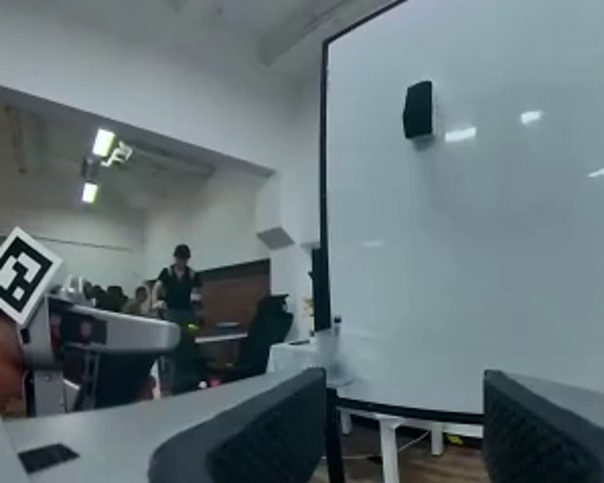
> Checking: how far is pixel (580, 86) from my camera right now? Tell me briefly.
0.31 metres from the camera.
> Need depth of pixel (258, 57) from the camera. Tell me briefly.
Roughly 2.77 metres from the viewpoint.
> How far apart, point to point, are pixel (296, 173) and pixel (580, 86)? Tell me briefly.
Looks like 2.63 metres.
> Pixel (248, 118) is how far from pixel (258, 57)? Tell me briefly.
0.68 metres
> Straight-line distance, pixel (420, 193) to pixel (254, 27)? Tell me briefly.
~2.86 metres
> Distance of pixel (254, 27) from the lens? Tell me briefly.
It's roughly 2.57 metres from the lens.
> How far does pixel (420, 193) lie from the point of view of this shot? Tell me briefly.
Pixel (420, 193) sits about 0.51 metres away.
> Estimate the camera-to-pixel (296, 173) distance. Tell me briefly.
The depth is 2.87 metres.
